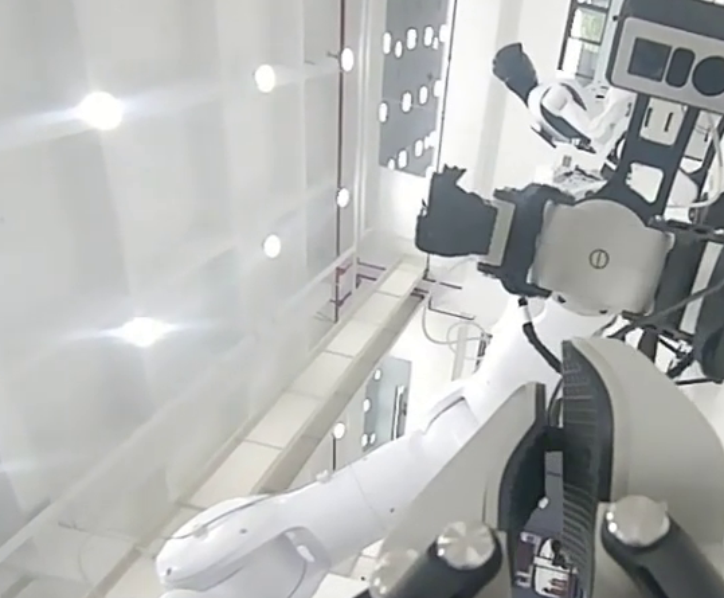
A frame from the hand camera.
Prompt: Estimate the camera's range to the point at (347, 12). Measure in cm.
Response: 819.1 cm.

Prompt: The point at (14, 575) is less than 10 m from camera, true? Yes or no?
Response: Yes.

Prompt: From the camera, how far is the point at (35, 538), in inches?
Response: 240.4 in.

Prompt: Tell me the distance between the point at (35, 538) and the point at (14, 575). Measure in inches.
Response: 12.6 in.

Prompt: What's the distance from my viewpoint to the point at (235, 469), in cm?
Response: 749.1 cm.

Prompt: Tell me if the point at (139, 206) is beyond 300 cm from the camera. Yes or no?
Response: Yes.

